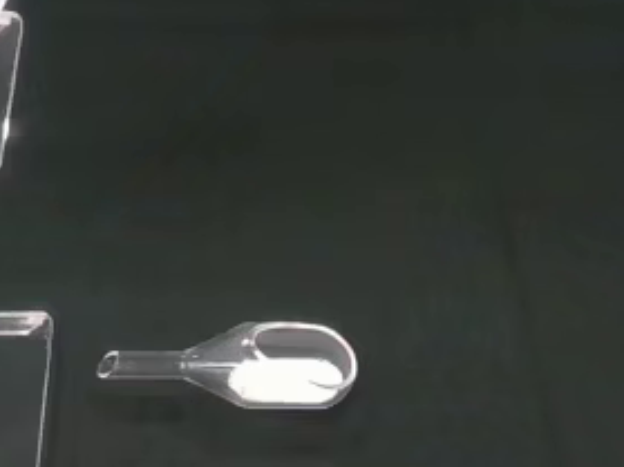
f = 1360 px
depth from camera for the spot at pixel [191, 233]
62.4 cm
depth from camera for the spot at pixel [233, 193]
64.3 cm
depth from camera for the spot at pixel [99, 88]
68.6 cm
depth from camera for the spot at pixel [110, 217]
62.6 cm
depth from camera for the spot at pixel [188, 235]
62.3 cm
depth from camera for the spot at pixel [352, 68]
71.2 cm
